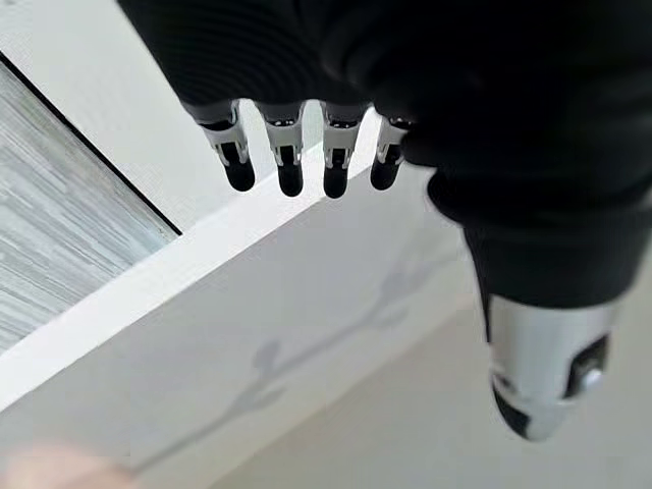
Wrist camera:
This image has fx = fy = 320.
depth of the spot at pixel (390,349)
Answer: 607 mm.
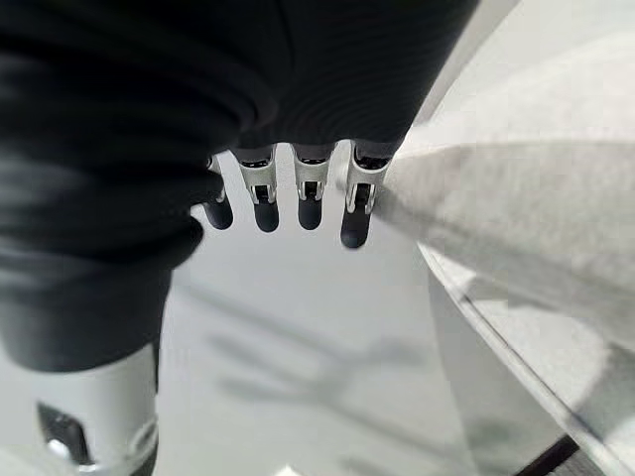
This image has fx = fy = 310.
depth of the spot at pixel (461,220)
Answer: 176 mm.
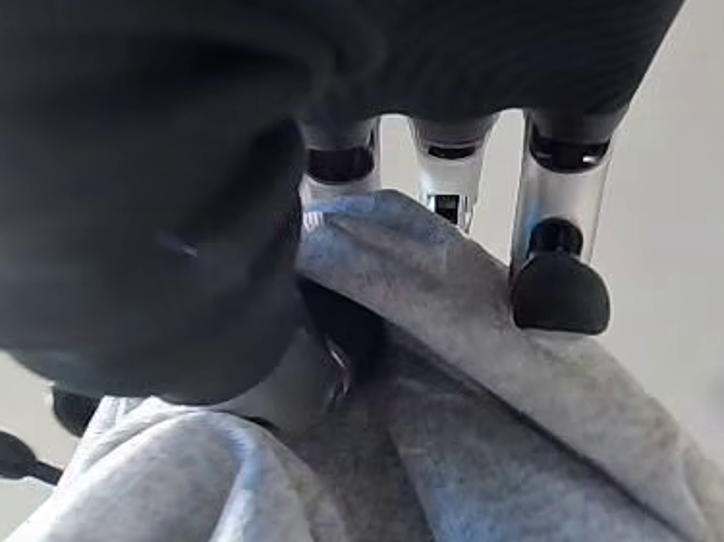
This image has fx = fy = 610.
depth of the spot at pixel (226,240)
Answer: 68 mm.
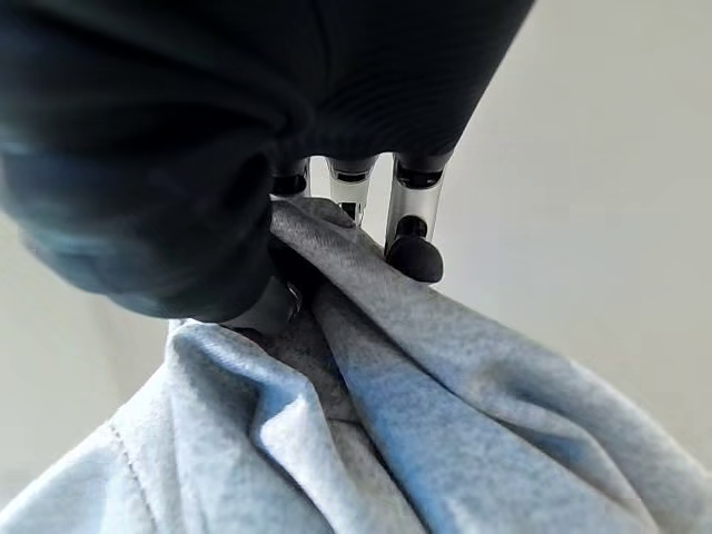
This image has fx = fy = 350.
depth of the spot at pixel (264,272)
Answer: 83 mm.
